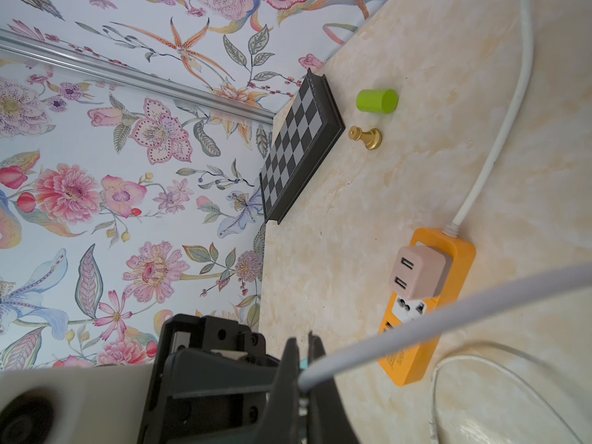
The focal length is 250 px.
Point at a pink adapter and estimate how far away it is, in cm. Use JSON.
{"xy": [417, 275], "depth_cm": 20.9}
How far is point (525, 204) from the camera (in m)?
0.21
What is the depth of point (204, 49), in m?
0.55
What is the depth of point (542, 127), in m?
0.20
